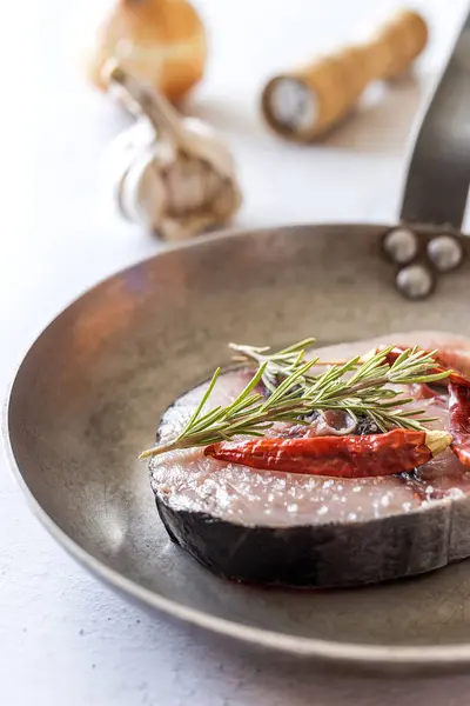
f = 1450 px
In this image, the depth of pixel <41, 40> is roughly nine hundred sixty-seven millimetres.
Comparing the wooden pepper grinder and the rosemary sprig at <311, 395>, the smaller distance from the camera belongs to the rosemary sprig.
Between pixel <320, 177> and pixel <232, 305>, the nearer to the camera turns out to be pixel <232, 305>.
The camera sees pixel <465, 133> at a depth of five hundred eighty-two millimetres.
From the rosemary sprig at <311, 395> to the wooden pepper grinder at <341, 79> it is three hundred twenty-four millimetres.
